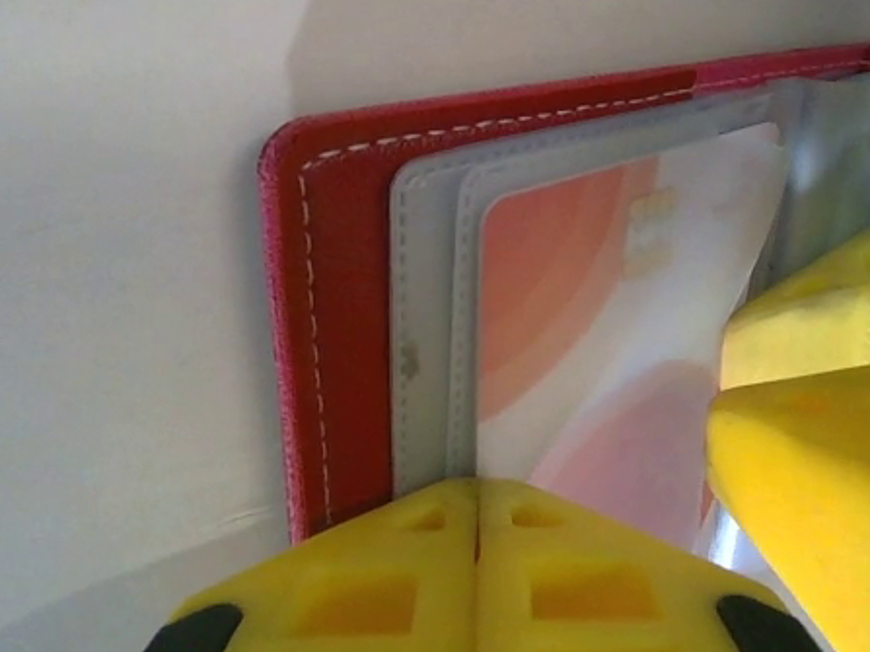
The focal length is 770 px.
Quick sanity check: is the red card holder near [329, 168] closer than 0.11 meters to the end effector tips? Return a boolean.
true
